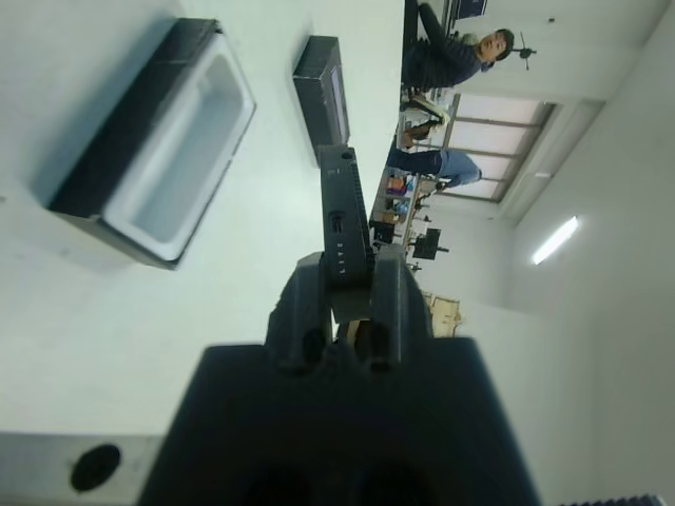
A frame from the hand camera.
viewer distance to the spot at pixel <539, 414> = 3.1 meters
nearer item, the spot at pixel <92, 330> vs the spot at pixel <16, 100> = the spot at pixel <16, 100>
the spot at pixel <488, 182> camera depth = 5.4 meters
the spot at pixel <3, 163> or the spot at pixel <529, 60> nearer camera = the spot at pixel <3, 163>
